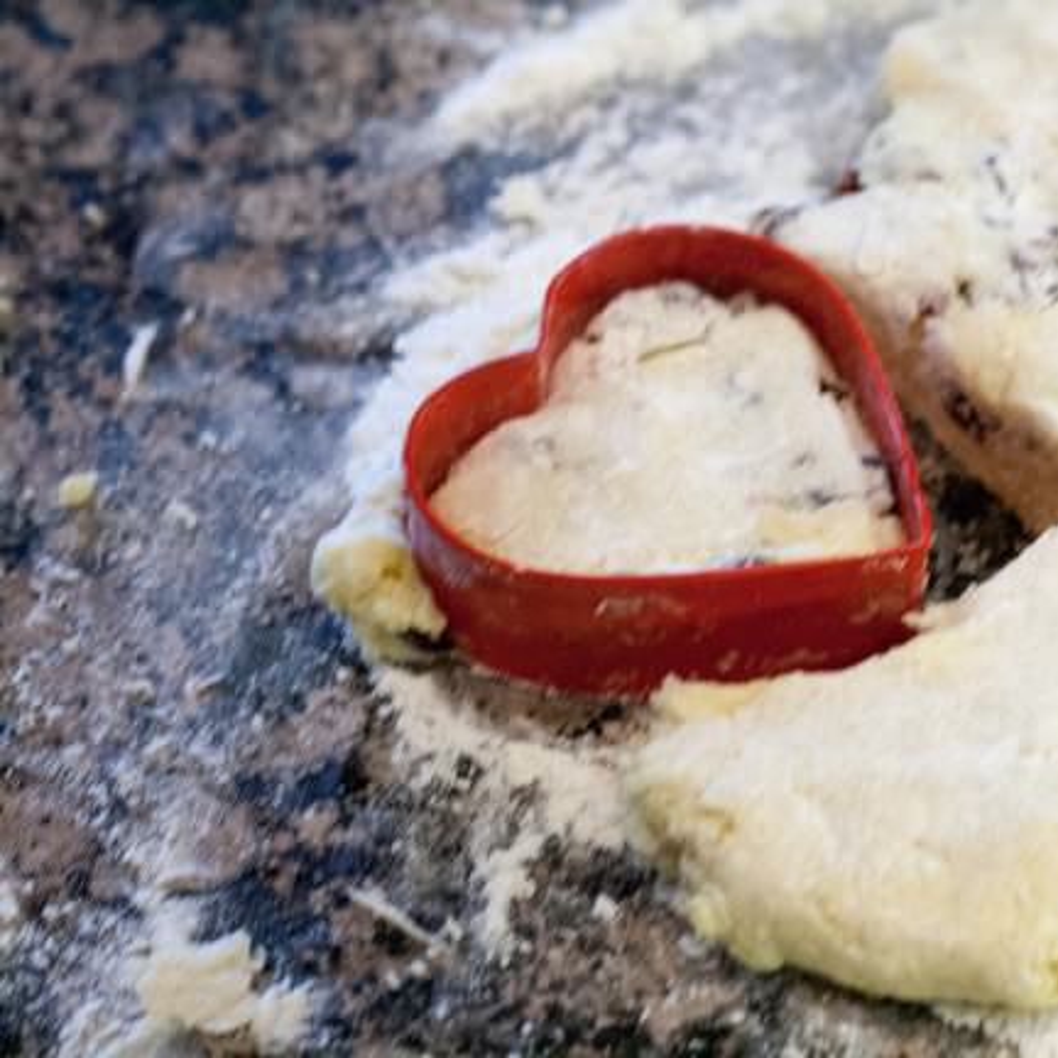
(1) Estimate depth: the red heart-shaped cookie cutter seen at (664, 603).
Solution: 0.302 m
(2) Which is the more distant of the spot at (633, 628) and the spot at (711, 131)?
Solution: the spot at (711, 131)
(3) What's the distance to the spot at (282, 341) from the camera position?
Solution: 0.373 m
(4) Can you tell how far the spot at (811, 417) is from the camera?
Solution: 0.331 m
